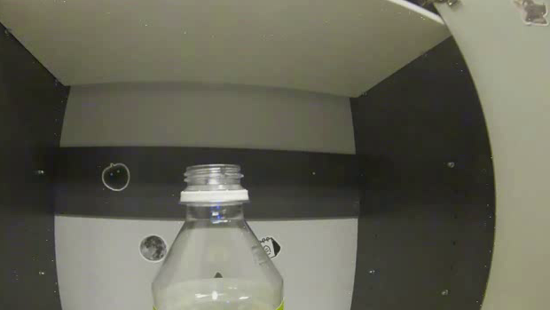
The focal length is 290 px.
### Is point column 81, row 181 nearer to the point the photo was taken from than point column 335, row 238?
yes

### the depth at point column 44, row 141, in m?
about 0.287 meters

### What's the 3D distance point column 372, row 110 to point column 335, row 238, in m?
about 0.234 meters

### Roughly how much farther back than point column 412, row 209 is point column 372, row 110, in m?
about 0.106 meters

